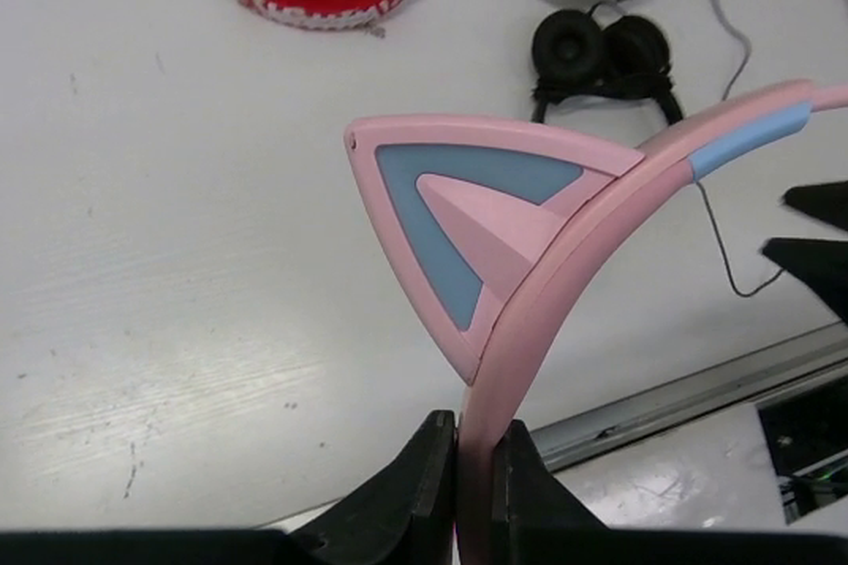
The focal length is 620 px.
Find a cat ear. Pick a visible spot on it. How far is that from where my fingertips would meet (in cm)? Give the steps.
Where the fingertips would meet: pixel (477, 426), depth: about 14.9 cm
Cat ear: pixel (469, 197), depth: about 10.8 cm
Forward = object depth - fingertip depth = 10.8 - 14.9 = -4.1 cm
Right of the fingertips: about 0.0 cm
Down from the fingertips: about -4.5 cm
Straight-line distance = sqrt(forward^2 + right^2 + down^2) = sqrt((-4.1)^2 + 0.0^2 + (-4.5)^2) = 6.1 cm
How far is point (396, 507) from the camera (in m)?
0.09
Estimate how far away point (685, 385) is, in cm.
60.3
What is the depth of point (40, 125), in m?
0.47
